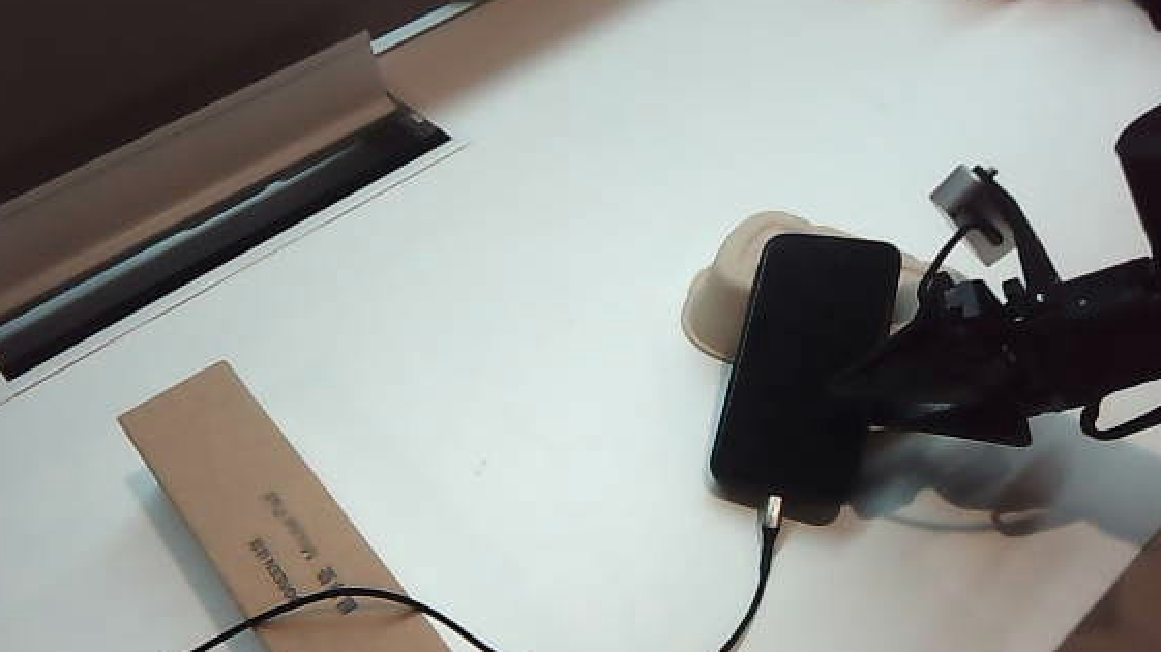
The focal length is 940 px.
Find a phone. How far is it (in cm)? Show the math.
Position in the image: (791, 439)
Edge pixels: (777, 494), (833, 237)
Size in pixels = sqrt((833 - 777)^2 + (494 - 237)^2) = 263 px
True size ≈ 16.2 cm
Distance = focal length * true size / size in pixels = 940 * 16.2 / 263 = 57.9 cm
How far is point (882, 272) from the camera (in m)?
0.55
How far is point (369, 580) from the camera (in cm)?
45.4
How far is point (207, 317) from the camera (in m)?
0.66
